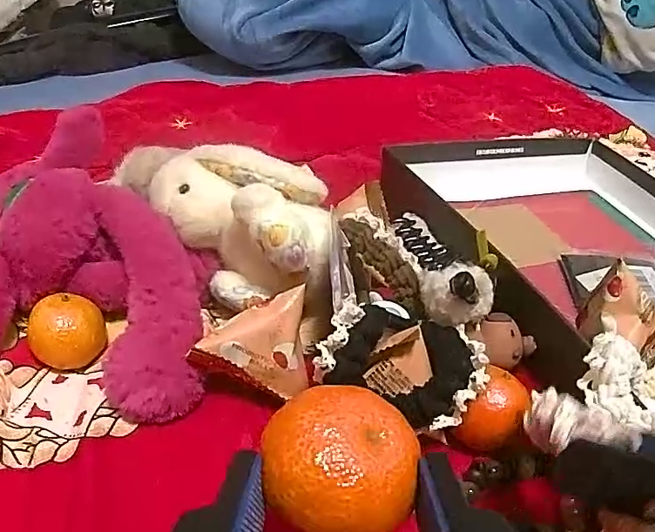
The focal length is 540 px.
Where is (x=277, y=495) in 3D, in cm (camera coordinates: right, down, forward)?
(-1.1, 5.0, 10.8)

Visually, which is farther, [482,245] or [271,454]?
[482,245]

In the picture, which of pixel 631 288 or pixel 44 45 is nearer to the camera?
pixel 631 288

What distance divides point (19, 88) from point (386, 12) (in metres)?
0.57

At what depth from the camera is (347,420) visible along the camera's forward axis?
11.4 centimetres

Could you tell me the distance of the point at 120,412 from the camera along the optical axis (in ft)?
0.66

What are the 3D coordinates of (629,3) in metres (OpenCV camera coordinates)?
(0.519, -0.479, 0.746)

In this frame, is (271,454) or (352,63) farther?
(352,63)

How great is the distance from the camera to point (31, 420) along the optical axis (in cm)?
19.7

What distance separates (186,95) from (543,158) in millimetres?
367

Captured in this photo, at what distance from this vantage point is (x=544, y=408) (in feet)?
0.58

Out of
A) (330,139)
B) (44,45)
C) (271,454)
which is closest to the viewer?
(271,454)

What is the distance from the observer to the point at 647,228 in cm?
37.0

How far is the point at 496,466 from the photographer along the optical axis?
191mm

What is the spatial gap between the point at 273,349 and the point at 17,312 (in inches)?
5.37

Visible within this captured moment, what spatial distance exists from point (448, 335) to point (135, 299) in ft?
0.44

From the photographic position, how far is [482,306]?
0.23 m

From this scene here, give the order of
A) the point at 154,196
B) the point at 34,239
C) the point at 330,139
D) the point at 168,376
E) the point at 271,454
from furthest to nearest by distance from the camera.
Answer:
1. the point at 330,139
2. the point at 154,196
3. the point at 34,239
4. the point at 168,376
5. the point at 271,454

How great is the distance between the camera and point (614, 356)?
0.17 m

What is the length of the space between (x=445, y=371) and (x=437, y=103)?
465 mm

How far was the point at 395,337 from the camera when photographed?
0.20m

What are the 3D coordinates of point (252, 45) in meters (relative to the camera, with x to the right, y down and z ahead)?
(-0.100, -0.296, 0.667)

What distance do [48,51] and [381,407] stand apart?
856 mm
